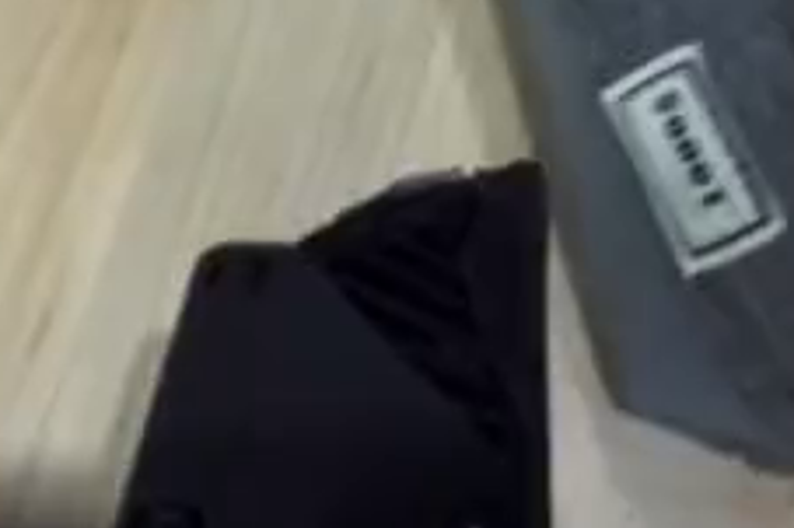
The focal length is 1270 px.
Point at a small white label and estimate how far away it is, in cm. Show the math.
Pixel: (715, 204)
Endpoints: (643, 65), (739, 256)
Size in the image = sqrt((739 - 643)^2 + (256 - 65)^2) = 214 px
Actual size ≈ 3.7 cm
Distance from the camera = focal length * actual size / size in the image = 1270 * 3.7 / 214 = 22.0 cm
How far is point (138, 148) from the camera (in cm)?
24.0
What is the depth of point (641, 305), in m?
0.233
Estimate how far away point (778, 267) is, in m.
0.214
